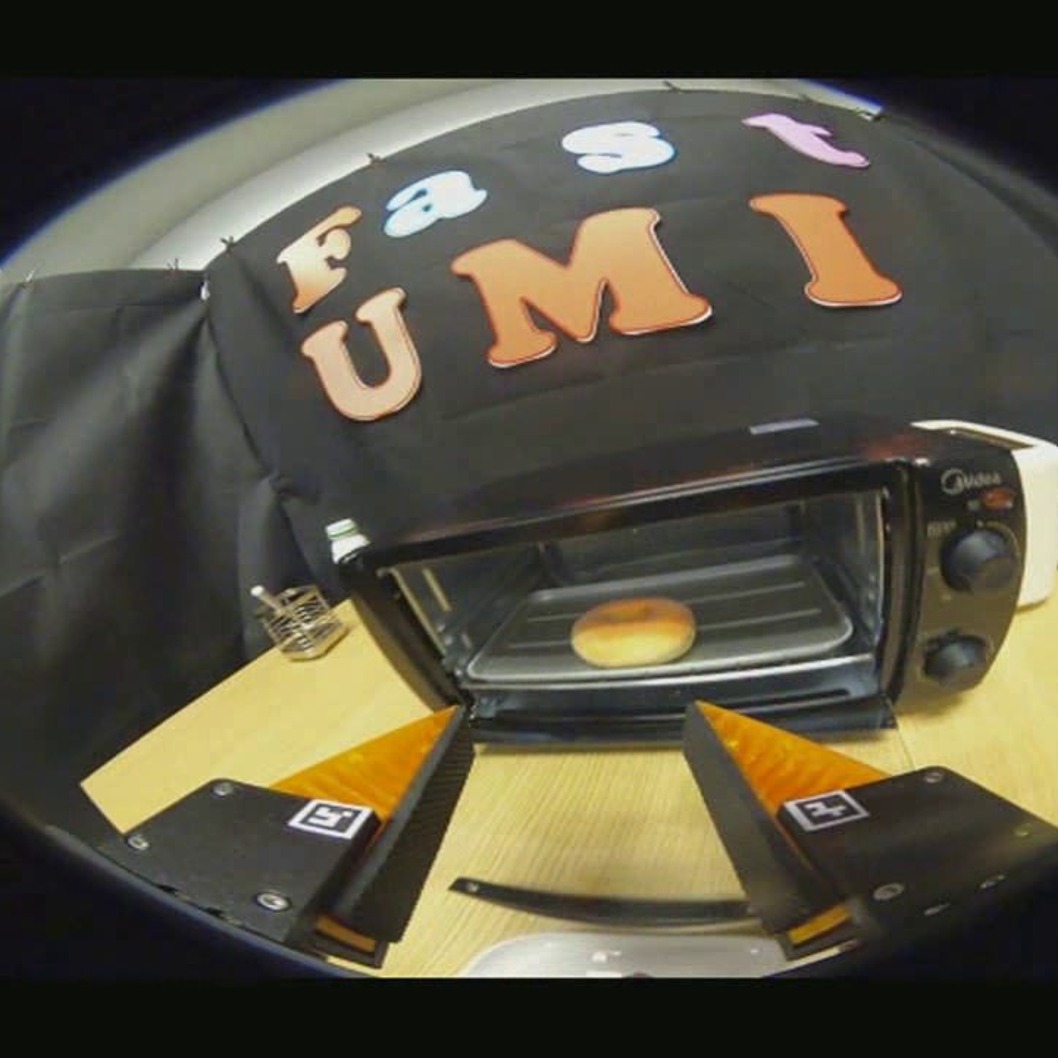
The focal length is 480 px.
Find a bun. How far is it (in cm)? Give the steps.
Location: (634, 631)
Edge pixels: (571, 638), (697, 628)
Apparent size = sqrt((697 - 571)^2 + (638 - 628)^2) = 126 px
Physical size: about 7.4 cm
Distance = focal length * physical size / apparent size = 480 * 7.4 / 126 = 28.2 cm
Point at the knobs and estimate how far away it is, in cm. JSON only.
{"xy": [977, 559], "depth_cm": 15.9}
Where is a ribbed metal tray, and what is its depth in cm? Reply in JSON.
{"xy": [769, 610], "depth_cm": 29.2}
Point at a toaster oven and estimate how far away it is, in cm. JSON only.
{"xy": [681, 588], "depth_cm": 36.4}
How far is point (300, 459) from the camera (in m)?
1.100
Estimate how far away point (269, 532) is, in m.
1.121
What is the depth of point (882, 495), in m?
0.181
